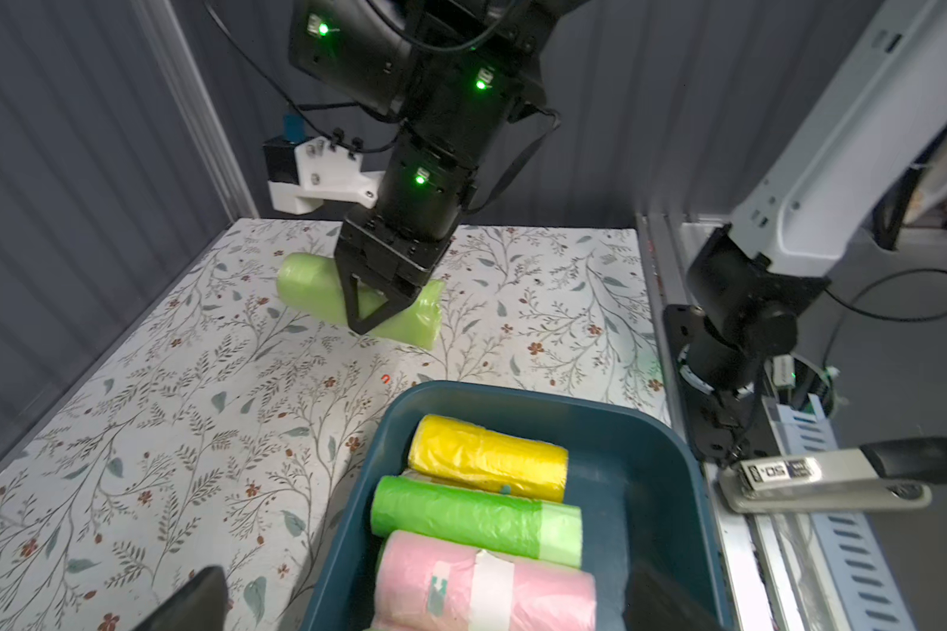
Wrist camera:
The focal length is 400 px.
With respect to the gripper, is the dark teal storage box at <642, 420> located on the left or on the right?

right

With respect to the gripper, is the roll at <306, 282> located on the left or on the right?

left

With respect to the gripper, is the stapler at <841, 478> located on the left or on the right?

right

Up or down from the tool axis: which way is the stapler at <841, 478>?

down

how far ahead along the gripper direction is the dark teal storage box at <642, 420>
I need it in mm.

approx. 205 millimetres

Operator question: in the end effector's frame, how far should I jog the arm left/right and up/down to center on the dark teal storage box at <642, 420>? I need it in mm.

right 178 millimetres, then down 102 millimetres

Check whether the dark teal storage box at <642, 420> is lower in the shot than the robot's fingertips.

no

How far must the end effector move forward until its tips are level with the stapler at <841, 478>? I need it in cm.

approx. 16.8 centimetres

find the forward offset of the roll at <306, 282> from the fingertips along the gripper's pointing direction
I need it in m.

approx. 0.260 metres

